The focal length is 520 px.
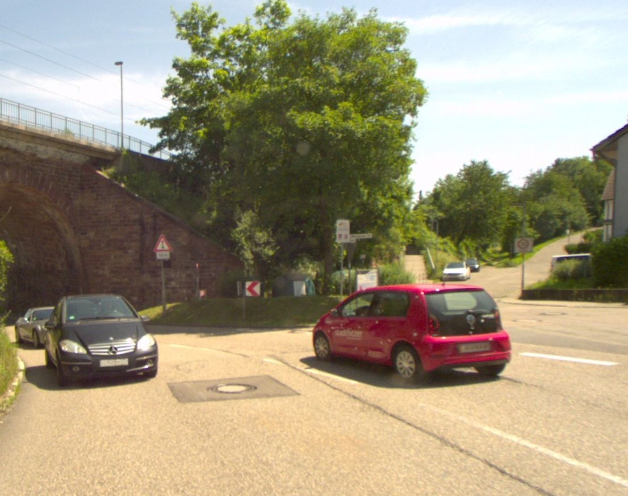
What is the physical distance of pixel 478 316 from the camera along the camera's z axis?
9.08m

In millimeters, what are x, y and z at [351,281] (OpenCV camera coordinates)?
(1194, 1415, 22384)

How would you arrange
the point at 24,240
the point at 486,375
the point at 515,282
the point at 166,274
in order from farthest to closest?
the point at 515,282 → the point at 24,240 → the point at 166,274 → the point at 486,375

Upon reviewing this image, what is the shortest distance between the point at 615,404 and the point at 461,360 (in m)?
2.09

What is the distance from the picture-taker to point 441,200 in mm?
84773

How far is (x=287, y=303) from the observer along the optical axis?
19.5 meters

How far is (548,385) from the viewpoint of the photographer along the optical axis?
25.5ft

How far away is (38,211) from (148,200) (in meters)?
6.56

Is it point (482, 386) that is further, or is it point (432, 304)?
point (432, 304)

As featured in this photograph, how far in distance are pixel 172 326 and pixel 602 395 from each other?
14855mm

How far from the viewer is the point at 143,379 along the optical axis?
8.19 meters

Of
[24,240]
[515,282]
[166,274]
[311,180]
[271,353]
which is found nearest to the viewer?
[271,353]

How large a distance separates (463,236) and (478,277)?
99.6 feet

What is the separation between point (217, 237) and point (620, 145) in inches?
772

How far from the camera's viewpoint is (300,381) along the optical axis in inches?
362

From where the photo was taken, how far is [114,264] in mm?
25826

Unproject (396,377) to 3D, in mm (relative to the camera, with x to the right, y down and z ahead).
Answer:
(1125, 1986, 8408)

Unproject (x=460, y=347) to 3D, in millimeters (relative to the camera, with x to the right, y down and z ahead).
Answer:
(1750, 1321, 7424)

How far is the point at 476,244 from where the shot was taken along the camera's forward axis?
9026 centimetres

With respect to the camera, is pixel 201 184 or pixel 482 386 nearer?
pixel 482 386

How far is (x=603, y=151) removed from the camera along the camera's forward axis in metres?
30.9

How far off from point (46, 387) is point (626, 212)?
29.0 meters

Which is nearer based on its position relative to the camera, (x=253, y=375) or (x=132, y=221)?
(x=253, y=375)
